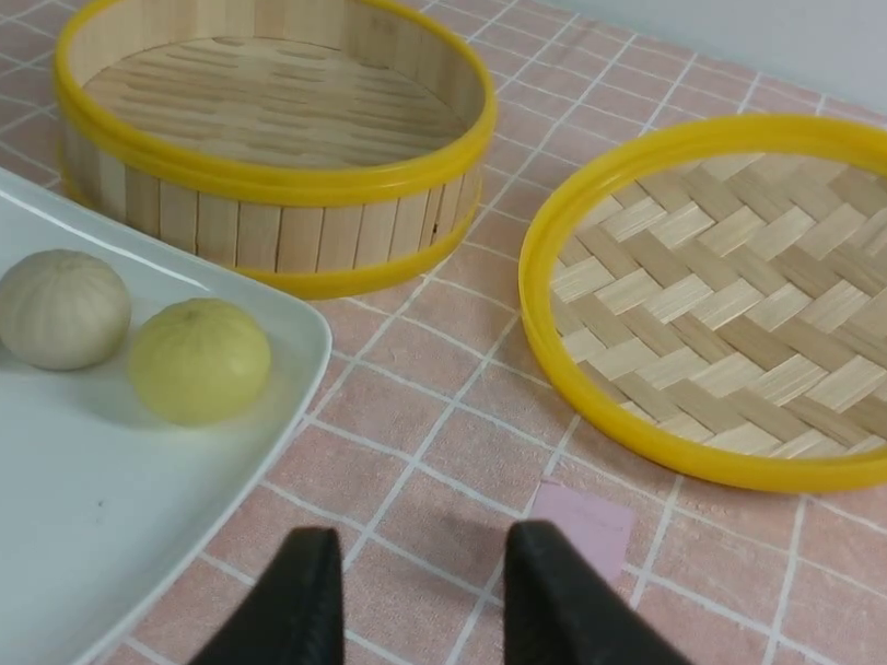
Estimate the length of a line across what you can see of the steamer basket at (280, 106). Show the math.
Physical size: about 22.5 cm
Opposite edges: (59, 43), (479, 198)
Size in the image = sqrt((479 - 59)^2 + (198 - 43)^2) = 448 px
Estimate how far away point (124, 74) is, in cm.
55.2
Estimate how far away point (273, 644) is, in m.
0.087
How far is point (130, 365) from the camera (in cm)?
38.2
